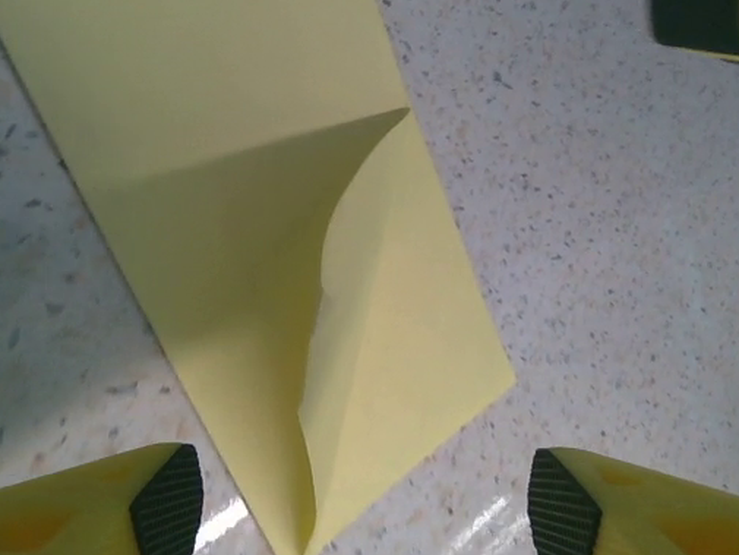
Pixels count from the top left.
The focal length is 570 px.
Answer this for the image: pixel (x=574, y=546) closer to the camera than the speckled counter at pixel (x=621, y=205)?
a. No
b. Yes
b.
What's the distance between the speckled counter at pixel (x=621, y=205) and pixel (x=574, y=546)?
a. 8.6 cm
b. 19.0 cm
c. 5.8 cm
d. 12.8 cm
b.
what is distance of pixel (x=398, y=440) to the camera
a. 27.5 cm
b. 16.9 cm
b.
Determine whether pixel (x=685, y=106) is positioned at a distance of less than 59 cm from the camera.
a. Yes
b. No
a.
